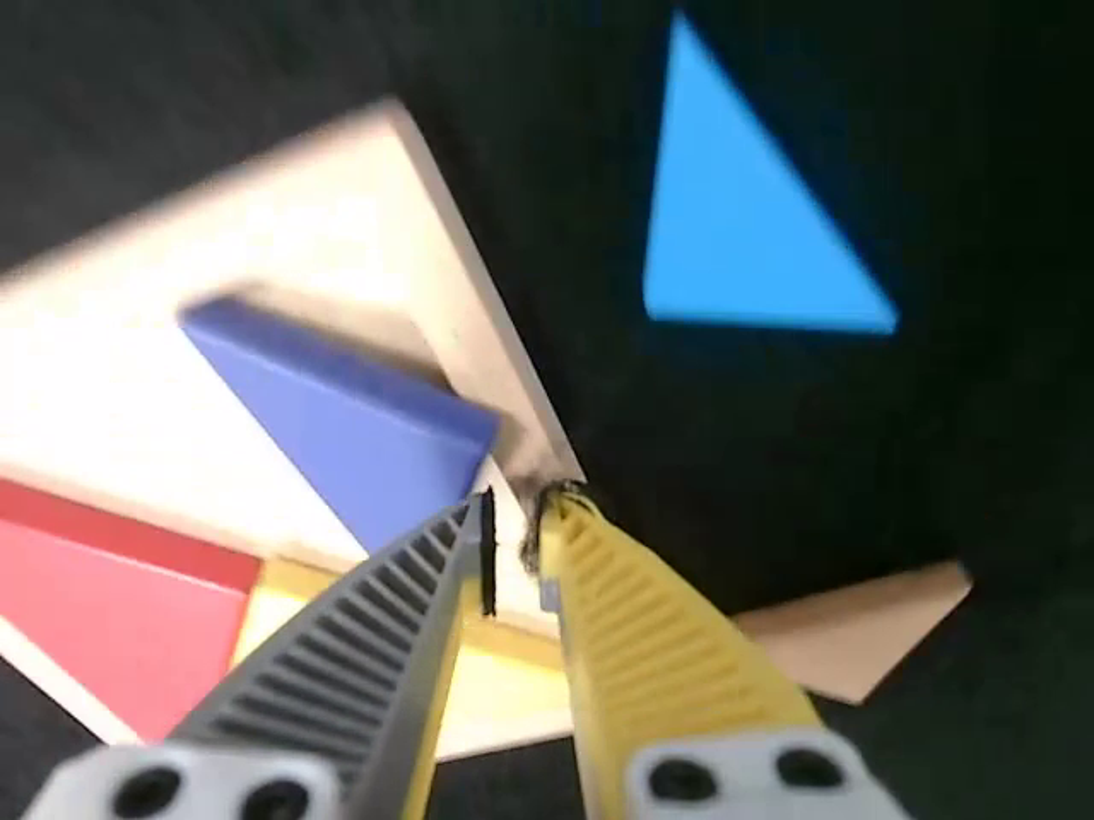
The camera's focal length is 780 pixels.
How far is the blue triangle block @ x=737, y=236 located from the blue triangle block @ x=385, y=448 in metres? Approximately 0.06 metres
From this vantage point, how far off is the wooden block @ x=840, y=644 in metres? Approximately 0.14 metres
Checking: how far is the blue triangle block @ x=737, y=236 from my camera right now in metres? Approximately 0.10 metres
